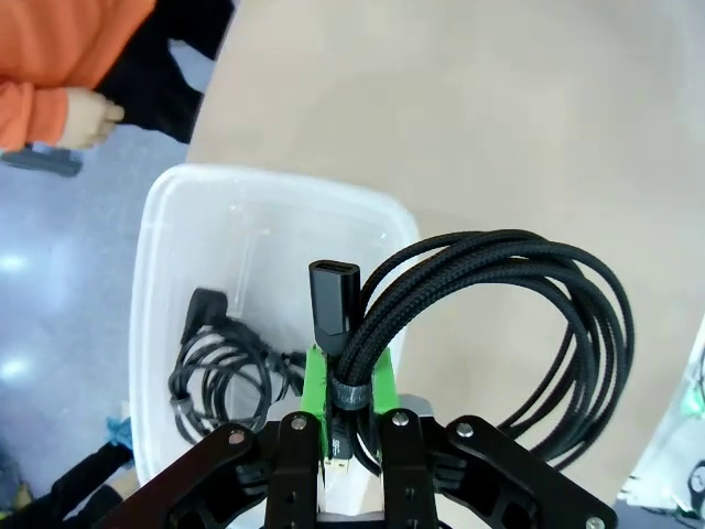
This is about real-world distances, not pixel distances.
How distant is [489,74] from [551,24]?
96mm

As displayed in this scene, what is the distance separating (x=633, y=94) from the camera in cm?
30.7

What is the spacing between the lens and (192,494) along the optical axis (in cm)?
7.9

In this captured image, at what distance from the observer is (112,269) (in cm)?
143.8

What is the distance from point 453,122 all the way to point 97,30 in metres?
0.496

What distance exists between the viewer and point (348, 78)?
357 mm

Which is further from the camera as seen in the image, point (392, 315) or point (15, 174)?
point (15, 174)

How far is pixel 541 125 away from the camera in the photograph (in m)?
0.332

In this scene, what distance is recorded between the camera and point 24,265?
155.0 centimetres

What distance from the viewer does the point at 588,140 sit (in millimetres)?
325

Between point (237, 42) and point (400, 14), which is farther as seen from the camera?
point (237, 42)

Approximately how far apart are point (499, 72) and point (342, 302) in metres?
0.322

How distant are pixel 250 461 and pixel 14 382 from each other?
2.581m

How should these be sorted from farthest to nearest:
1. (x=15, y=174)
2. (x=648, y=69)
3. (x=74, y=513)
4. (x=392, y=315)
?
(x=15, y=174) → (x=74, y=513) → (x=648, y=69) → (x=392, y=315)

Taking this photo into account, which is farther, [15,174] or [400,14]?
[15,174]

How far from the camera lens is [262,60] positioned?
14.47 inches

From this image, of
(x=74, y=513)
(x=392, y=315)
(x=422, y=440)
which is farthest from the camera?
(x=74, y=513)

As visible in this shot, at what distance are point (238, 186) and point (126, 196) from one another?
136.8cm

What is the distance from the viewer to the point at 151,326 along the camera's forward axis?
0.307 metres

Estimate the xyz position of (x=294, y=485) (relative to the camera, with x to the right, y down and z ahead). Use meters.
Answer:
(-0.013, 0.048, 0.081)

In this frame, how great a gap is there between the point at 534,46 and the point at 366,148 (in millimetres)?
202

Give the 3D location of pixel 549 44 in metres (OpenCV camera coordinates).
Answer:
(0.198, -0.227, 0.318)

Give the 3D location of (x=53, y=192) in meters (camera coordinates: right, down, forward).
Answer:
(-1.375, -0.372, 1.463)
